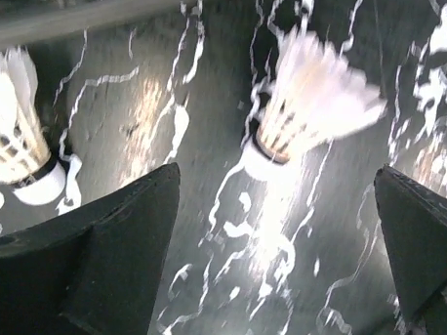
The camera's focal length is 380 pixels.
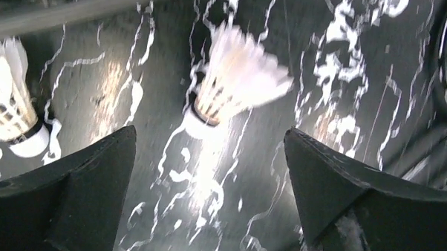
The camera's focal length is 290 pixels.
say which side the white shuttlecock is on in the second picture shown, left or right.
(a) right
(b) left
(b)
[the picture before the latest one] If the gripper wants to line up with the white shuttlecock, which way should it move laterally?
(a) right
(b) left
(b)
